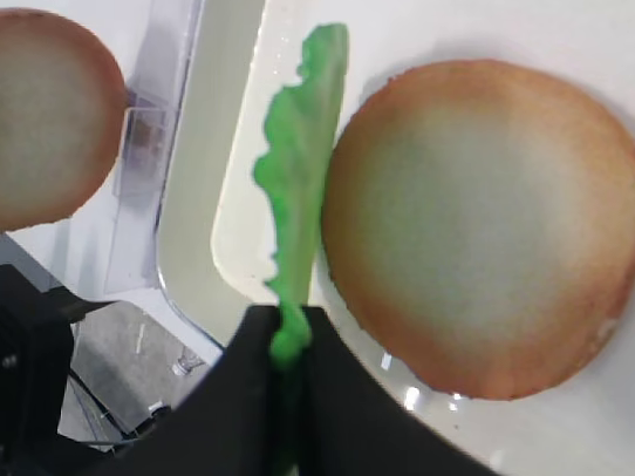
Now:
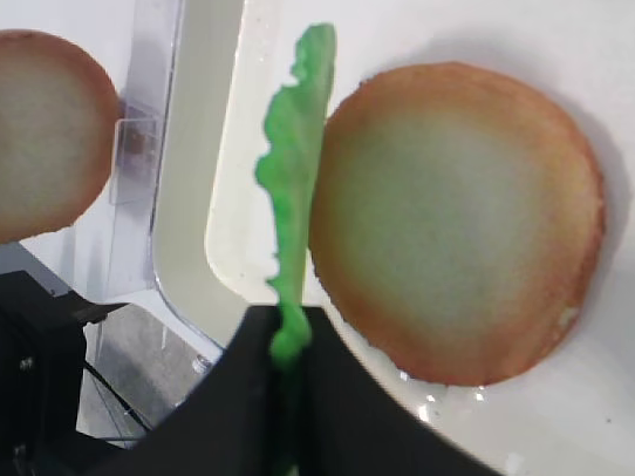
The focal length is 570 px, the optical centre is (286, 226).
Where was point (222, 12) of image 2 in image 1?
[242, 0]
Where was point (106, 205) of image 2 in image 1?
[109, 197]
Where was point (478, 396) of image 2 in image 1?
[500, 410]
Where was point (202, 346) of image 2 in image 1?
[200, 346]
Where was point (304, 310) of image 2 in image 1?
on the gripper
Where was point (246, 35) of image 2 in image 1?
[266, 26]
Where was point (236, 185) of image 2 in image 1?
[246, 182]
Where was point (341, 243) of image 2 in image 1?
[361, 244]
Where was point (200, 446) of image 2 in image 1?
on the gripper
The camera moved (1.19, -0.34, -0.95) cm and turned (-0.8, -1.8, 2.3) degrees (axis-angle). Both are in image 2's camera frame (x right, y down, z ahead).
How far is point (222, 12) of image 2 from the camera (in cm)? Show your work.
Same point in image 1: (242, 0)
Lens distortion: small
With the camera's turn undone = (242, 0) rotated by (0.8, 1.8, -2.3) degrees = (251, -7)
Parallax in x = 251 - 222 = 29 px
Pixels from centre = 251 - 286 = -35 px
Depth = (focal length × move right - pixels from centre × move ahead) / parallax = (570 × 1.19 - (-35) × (-0.95)) / 29 = (678.3 - 33.25) / 29 = 645.05 / 29 = 22.2 cm
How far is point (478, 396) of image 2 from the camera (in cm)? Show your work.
Same point in image 1: (500, 410)
Lens distortion: small
With the camera's turn undone = (500, 410) rotated by (0.8, 1.8, -2.3) degrees = (527, 394)
Parallax in x = 527 - 478 = 49 px
Pixels from centre = 527 - 286 = 241 px
Depth = (focal length × move right - pixels from centre × move ahead) / parallax = (570 × 1.19 - 241 × (-0.95)) / 49 = (678.3 - (-228.95)) / 49 = 907.25 / 49 = 18.5 cm
